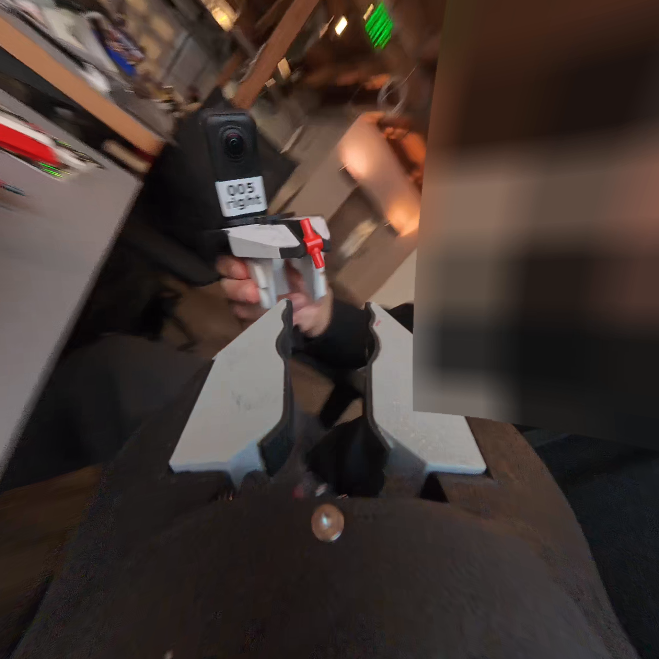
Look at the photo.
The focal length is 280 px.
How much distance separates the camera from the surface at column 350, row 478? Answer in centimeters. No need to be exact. 26 centimeters
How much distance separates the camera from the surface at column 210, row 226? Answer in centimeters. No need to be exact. 108 centimeters
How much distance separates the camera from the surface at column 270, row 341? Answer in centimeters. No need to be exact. 10 centimeters
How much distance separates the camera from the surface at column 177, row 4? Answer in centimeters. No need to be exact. 419 centimeters
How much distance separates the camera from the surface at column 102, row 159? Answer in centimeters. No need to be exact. 46 centimeters
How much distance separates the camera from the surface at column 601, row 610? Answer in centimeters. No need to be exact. 4 centimeters
